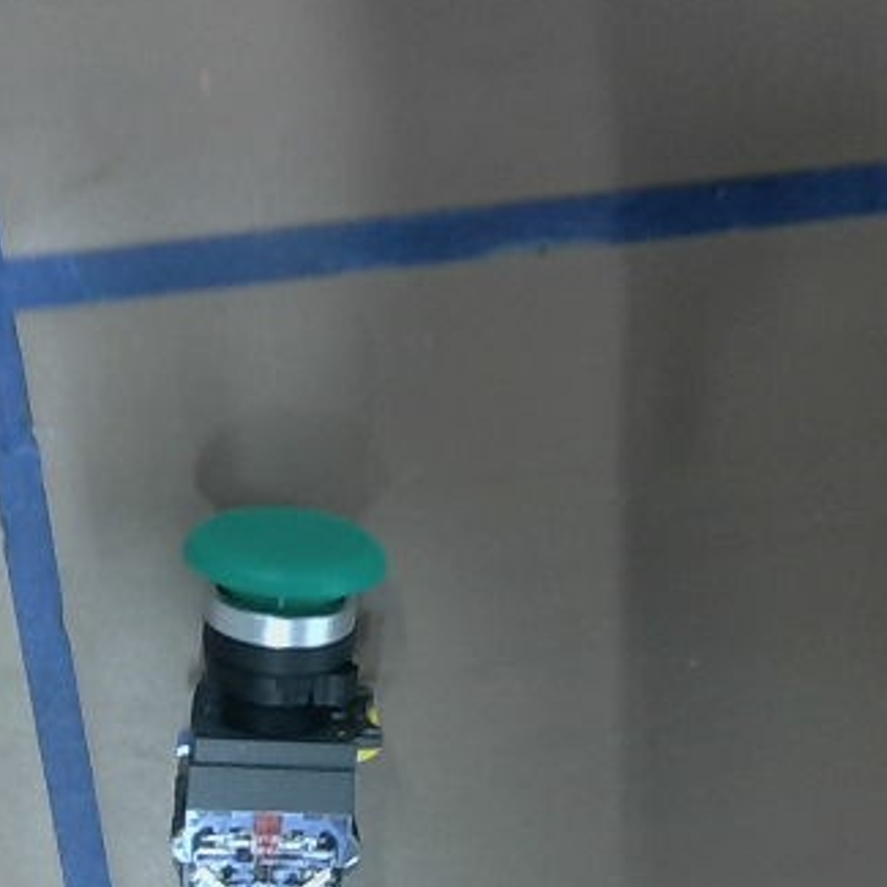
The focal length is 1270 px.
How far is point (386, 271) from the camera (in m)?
0.243
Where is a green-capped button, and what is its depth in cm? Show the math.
Location: (277, 558)
Endpoints: (189, 562), (386, 562)
Size in pixels = 386 - 189 = 197 px
Physical size ~ 3.7 cm
Distance = focal length * physical size / size in pixels = 1270 * 3.7 / 197 = 23.9 cm
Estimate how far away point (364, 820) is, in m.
0.279
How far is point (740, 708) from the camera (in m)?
0.275
